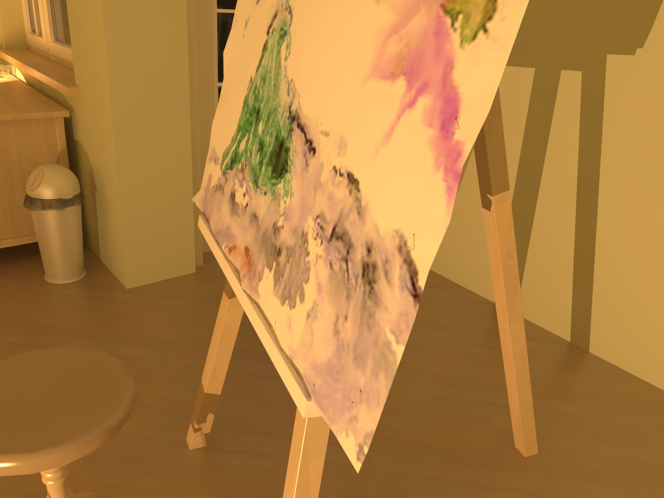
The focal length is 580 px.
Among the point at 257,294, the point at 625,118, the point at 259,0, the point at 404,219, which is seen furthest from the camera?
the point at 625,118

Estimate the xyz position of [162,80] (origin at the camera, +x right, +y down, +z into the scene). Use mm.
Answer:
(-706, -703, 2395)

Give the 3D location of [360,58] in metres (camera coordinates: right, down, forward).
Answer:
(0.04, -0.28, 0.85)

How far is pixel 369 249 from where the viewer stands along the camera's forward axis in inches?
30.4

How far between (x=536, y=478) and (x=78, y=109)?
2427mm

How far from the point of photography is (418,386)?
2116 mm

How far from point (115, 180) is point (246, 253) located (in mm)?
1478

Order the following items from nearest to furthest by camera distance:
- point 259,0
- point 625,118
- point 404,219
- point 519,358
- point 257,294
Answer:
point 404,219 < point 257,294 < point 259,0 < point 519,358 < point 625,118

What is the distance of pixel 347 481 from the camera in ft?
5.51

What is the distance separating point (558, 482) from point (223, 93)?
149cm

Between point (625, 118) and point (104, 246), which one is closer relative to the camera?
point (625, 118)

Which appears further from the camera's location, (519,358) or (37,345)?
(37,345)

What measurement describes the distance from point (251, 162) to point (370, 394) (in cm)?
66

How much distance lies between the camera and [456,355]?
7.60 ft

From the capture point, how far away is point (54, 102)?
9.26 ft

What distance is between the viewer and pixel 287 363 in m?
0.94

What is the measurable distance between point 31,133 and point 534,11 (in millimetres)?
2263

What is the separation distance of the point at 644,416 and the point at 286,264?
1.67m

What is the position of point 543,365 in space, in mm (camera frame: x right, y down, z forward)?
(842, 464, 2295)

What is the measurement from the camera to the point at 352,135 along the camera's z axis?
846 millimetres

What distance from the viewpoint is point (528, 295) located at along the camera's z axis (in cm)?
259

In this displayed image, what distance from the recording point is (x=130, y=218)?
2.53 meters

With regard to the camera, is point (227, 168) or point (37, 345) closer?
point (227, 168)
